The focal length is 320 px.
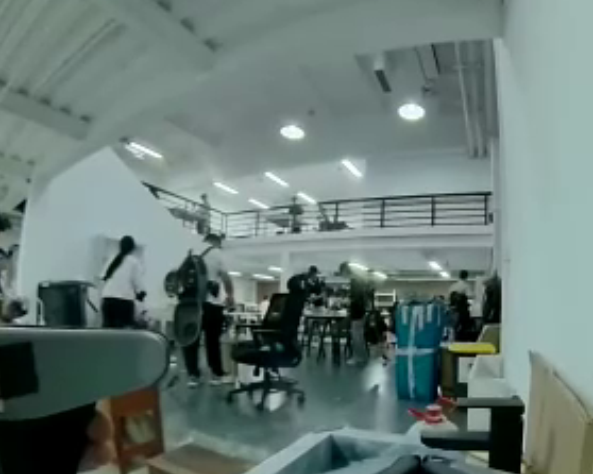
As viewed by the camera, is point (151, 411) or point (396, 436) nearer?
point (396, 436)

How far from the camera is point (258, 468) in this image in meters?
0.546

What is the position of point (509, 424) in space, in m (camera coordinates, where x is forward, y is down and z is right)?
(0.325, 0.261, 0.277)

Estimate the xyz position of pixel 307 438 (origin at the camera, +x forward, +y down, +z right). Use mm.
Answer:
(684, 467, -4)

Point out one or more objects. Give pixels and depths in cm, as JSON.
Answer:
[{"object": "tap", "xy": [492, 430], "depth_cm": 33.8}]

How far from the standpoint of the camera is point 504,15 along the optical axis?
52.26 inches

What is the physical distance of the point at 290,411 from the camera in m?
2.551

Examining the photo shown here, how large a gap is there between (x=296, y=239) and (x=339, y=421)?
4503 mm

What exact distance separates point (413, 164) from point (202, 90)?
4746 millimetres

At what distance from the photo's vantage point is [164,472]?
160.4 centimetres

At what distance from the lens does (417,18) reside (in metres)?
1.656

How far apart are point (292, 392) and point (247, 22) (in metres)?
2.969

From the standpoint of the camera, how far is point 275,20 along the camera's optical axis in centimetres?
207.3

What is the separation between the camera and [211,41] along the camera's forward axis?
7.764ft

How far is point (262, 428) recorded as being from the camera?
2.219 m

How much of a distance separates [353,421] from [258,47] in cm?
272.8
